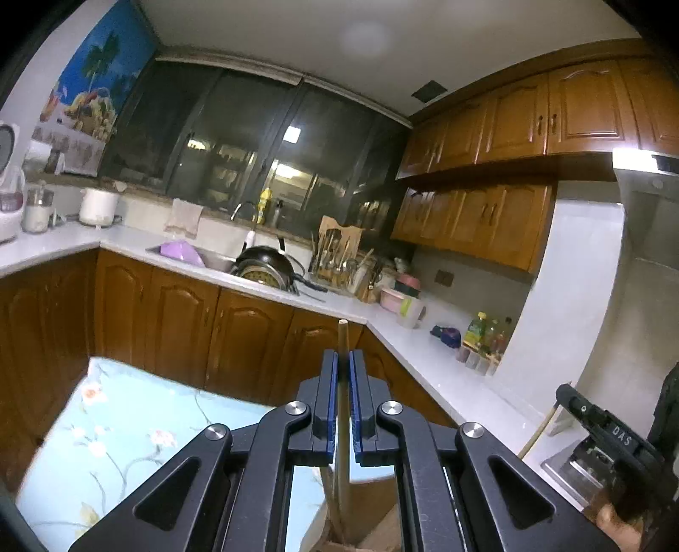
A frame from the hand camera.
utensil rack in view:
Y.
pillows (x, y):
Pillows not visible.
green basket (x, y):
Not visible.
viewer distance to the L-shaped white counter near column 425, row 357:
3.2 feet.
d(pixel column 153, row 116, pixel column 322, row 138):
4.5 feet.
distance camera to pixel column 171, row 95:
4.1 feet.
